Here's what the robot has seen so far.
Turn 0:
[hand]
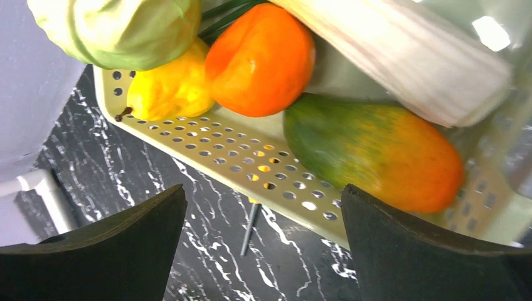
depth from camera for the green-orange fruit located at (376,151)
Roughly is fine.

155mm

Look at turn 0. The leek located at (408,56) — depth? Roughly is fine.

133mm

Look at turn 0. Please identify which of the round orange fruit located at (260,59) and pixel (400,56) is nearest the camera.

Pixel (400,56)

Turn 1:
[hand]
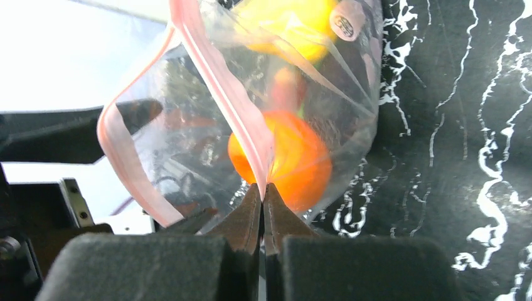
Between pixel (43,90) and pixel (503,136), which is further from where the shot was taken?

Pixel (43,90)

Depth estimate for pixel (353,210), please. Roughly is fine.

349mm

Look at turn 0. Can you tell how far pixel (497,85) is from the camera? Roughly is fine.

128mm

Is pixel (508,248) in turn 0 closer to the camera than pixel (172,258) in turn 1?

Nope

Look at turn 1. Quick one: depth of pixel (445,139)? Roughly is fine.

266mm

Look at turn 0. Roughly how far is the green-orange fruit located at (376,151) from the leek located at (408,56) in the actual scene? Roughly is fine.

52mm

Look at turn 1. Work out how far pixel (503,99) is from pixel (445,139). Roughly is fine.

54mm

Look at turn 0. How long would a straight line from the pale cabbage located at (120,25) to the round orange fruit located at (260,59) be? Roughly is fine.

75mm

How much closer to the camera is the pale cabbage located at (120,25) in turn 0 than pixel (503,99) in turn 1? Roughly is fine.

94mm

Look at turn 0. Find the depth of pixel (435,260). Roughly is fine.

66mm

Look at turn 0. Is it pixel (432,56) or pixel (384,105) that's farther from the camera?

Pixel (384,105)

